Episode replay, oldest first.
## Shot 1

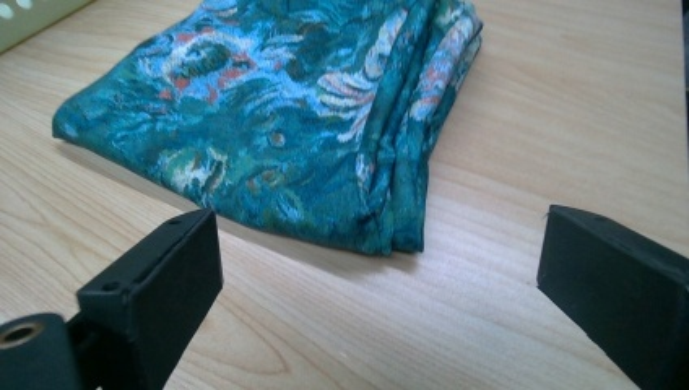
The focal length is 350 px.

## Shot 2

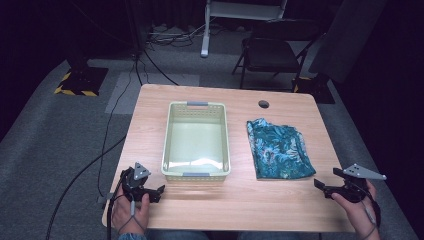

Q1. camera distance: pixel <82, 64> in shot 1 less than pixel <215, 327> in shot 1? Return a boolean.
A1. false

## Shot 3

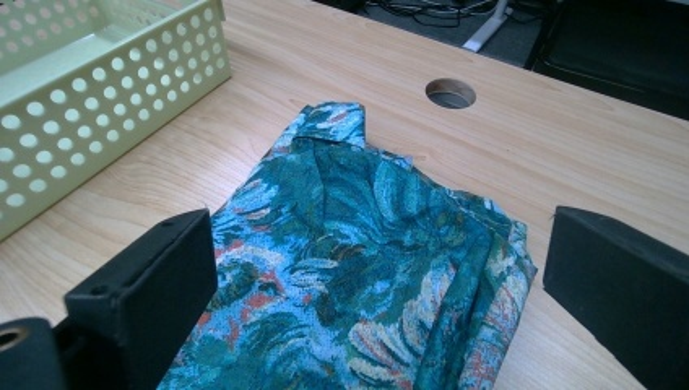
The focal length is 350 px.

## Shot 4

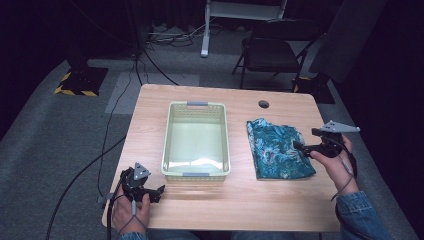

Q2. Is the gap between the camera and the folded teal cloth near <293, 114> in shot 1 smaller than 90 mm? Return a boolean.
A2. false

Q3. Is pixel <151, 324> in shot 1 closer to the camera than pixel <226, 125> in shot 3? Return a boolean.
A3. true

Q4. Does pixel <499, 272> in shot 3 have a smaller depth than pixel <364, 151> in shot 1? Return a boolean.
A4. false

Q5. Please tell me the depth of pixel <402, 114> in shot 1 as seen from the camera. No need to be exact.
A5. 181 mm

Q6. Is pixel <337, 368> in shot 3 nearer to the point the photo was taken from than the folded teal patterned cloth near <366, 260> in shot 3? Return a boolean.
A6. true

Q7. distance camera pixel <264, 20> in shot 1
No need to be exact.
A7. 237 mm

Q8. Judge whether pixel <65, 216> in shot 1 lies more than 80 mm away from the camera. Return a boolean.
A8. true

